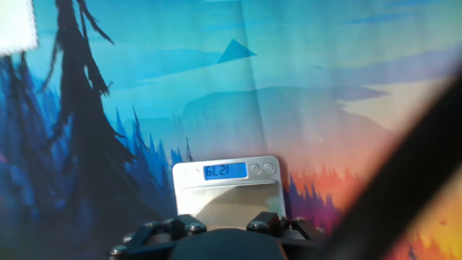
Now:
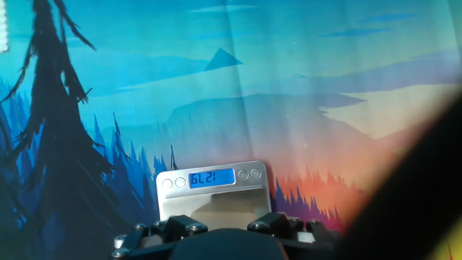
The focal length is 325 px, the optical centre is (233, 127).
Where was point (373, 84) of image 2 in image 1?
[398, 75]
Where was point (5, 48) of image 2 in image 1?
[35, 43]
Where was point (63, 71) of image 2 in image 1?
[86, 66]
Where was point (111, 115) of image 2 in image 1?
[131, 108]
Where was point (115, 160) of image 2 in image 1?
[136, 151]
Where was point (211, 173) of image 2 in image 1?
[224, 166]
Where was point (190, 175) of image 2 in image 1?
[204, 167]
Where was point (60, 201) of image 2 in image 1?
[89, 187]
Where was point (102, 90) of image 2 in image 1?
[122, 84]
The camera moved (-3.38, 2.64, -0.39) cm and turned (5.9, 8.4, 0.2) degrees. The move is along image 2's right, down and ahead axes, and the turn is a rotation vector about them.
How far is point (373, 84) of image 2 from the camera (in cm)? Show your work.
Same point in image 1: (398, 75)
Lens distortion: small
Corrected for the turn = (398, 75) rotated by (-5.9, -8.4, -0.2) degrees = (340, 111)
Shift in x = 340 - 373 = -33 px
Pixels from centre = 340 - 233 = 107 px
Depth = (focal length × move right - pixels from centre × move ahead) / shift = (325 × (-3.38) - 107 × (-0.39)) / (-33) = (-1098.5 - (-41.73)) / (-33) = -1056.77 / (-33) = 32.0 cm
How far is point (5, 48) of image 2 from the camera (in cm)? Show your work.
Same point in image 1: (35, 43)
Lens distortion: small
Corrected for the turn = (35, 43) rotated by (-5.9, -8.4, -0.2) degrees = (-32, 72)
Shift in x = -32 - 5 = -37 px
Pixels from centre = -32 - 233 = -265 px
Depth = (focal length × move right - pixels from centre × move ahead) / shift = (325 × (-3.38) - (-265) × (-0.39)) / (-37) = (-1098.5 - 103.35) / (-37) = -1201.85 / (-37) = 32.5 cm
